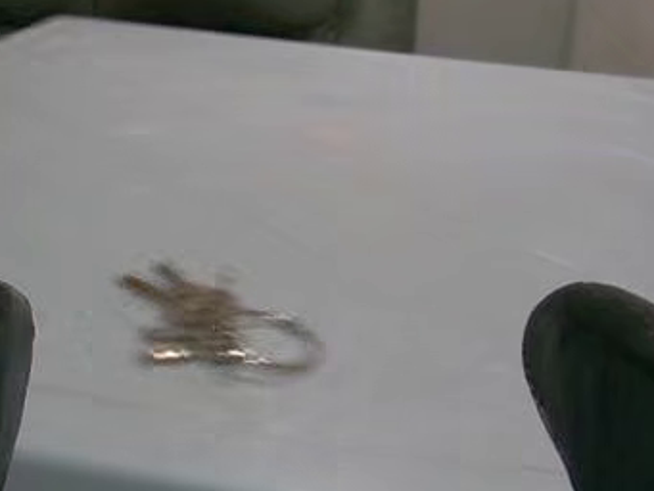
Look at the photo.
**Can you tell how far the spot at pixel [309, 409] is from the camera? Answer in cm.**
around 27.0cm

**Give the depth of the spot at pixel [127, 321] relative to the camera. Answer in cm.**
around 30.9cm

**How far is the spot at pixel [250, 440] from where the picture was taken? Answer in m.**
around 0.251m

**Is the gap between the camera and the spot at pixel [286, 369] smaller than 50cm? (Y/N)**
Y

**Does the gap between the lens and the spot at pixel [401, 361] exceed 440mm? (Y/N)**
N

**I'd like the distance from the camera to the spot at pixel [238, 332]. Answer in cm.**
around 31.0cm

